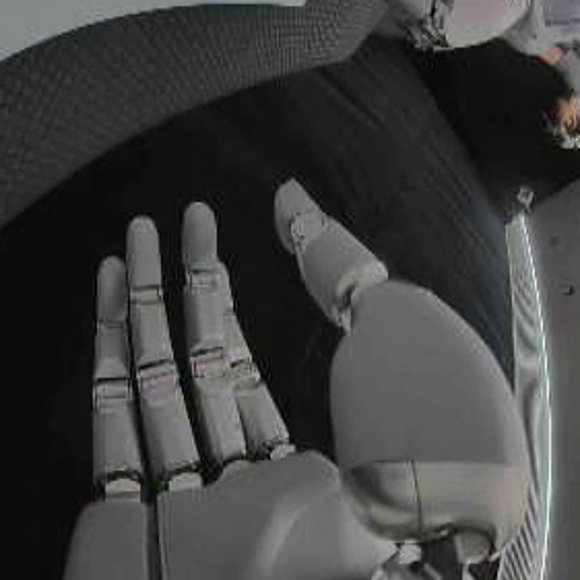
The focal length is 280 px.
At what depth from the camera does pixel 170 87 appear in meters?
0.241

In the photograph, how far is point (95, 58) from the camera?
0.467 feet

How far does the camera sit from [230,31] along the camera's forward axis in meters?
0.244

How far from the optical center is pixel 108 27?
132 millimetres

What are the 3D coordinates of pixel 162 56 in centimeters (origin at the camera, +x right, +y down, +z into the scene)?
(-11.3, -16.4, 19.8)

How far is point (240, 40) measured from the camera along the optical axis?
0.888ft

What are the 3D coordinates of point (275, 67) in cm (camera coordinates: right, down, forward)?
(-2.5, -29.3, 40.3)

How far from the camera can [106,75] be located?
16.2cm

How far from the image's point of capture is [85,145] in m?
0.194

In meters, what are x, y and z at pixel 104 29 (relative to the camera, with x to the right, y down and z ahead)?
(-0.125, -0.139, 0.130)

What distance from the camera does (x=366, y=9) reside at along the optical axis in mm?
461

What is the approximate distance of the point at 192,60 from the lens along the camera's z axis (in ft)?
0.773
